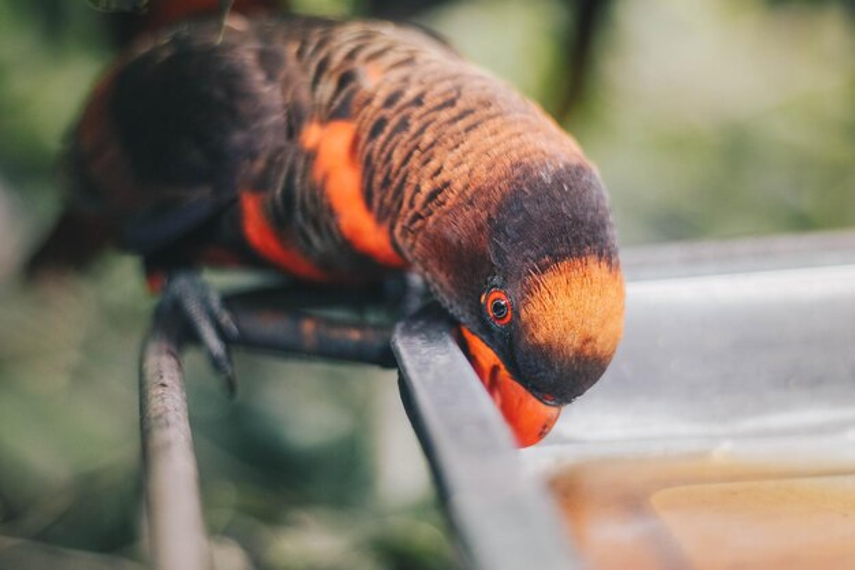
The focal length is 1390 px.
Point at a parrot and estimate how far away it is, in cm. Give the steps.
Pixel: (351, 190)
Endpoints: (85, 104), (622, 280)
Apparent size = √((622 − 85)² + (280 − 104)²) = 565 px
Real size ≈ 13.5 cm
Depth = focal length × real size / apparent size = 1390 × 13.5 / 565 = 33.2 cm
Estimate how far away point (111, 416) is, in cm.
45.5
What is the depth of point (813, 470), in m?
0.296
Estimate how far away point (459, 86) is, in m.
0.317
